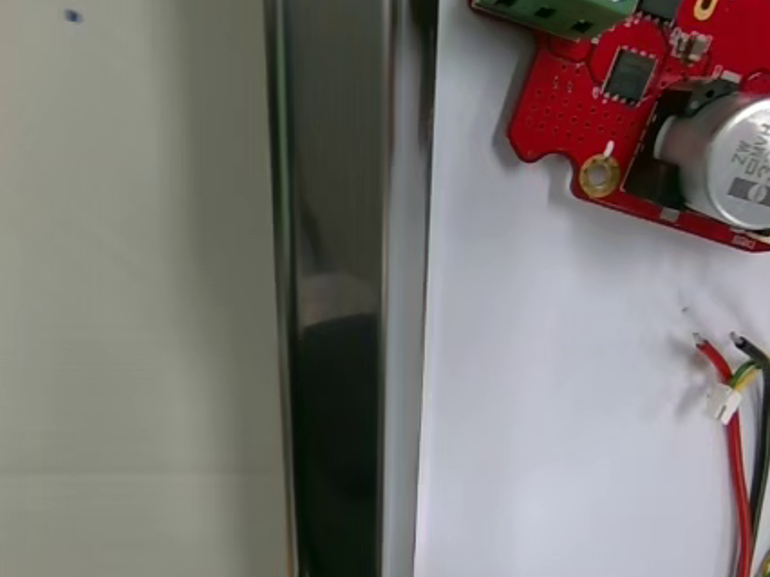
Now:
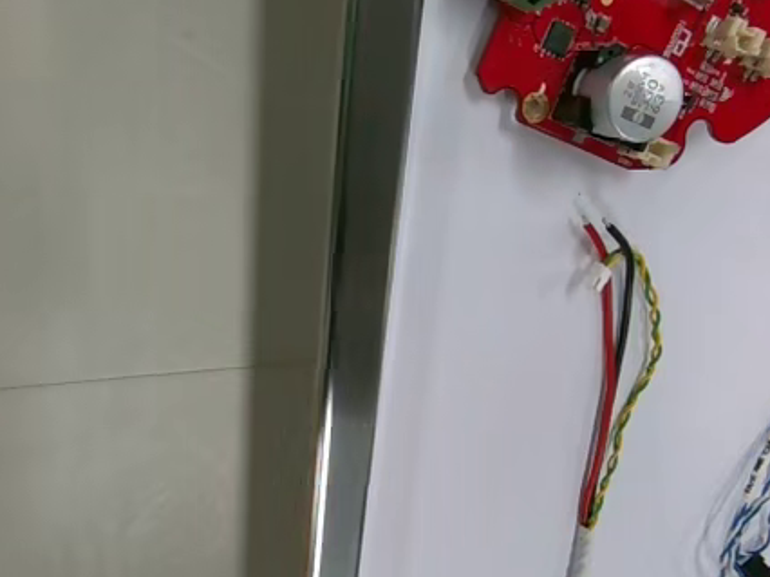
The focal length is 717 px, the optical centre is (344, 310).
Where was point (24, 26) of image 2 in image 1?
out of view
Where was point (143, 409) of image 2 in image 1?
out of view
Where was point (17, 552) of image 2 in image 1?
out of view
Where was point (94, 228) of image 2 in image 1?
out of view
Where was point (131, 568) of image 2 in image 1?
out of view
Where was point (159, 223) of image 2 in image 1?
out of view
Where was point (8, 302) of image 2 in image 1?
out of view
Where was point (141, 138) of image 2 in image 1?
out of view
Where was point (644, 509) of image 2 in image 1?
out of view
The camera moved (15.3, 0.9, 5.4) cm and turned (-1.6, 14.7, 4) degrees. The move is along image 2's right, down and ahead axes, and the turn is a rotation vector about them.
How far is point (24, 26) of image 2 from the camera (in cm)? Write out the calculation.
Same point in image 1: out of view, so can't triangulate
Estimated depth ≈ 11.5 cm
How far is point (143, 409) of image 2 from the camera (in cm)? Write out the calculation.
Same point in image 1: out of view, so can't triangulate
Estimated depth ≈ 15.1 cm
